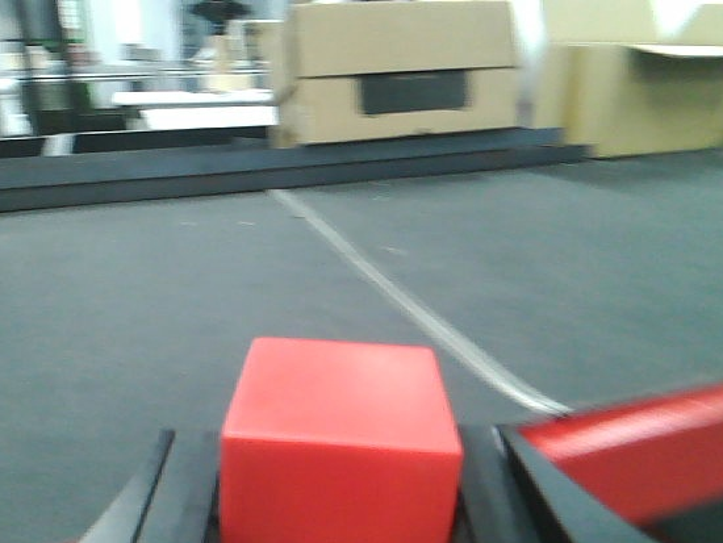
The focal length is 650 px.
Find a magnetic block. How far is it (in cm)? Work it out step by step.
Pixel: (342, 454)
Opposite edges: (220, 483), (456, 490)
Span in pixels = √((456 − 220)² + (490 − 483)²) = 236 px
True span ≈ 3.3 cm
Depth = focal length × true span / span in pixels = 650 × 3.3 / 236 = 9.1 cm
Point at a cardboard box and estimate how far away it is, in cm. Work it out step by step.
Pixel: (368, 82)
Opposite edges: (270, 76), (515, 64)
Span in pixels = √((515 − 270)² + (76 − 64)²) = 245 px
True span ≈ 56.3 cm
Depth = focal length × true span / span in pixels = 650 × 56.3 / 245 = 149.4 cm
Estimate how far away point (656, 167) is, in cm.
151.5
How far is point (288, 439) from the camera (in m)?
0.09
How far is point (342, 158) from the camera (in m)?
1.43
